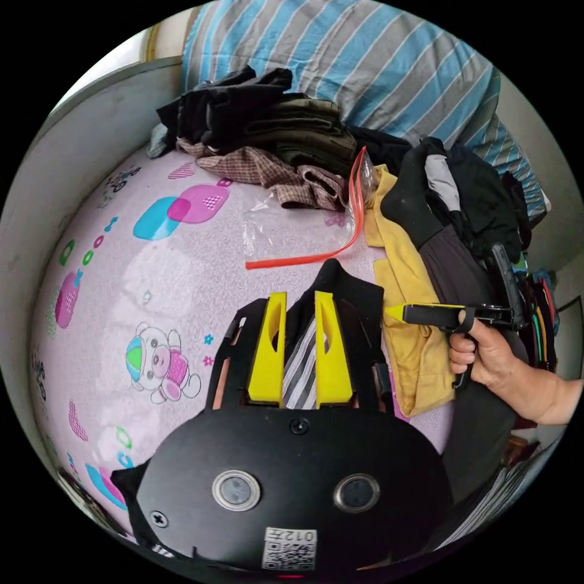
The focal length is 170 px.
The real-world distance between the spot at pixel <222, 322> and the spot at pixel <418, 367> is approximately 14.6 inches.
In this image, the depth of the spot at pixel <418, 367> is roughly 10.2 inches.
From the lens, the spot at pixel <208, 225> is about 13.7 inches away.
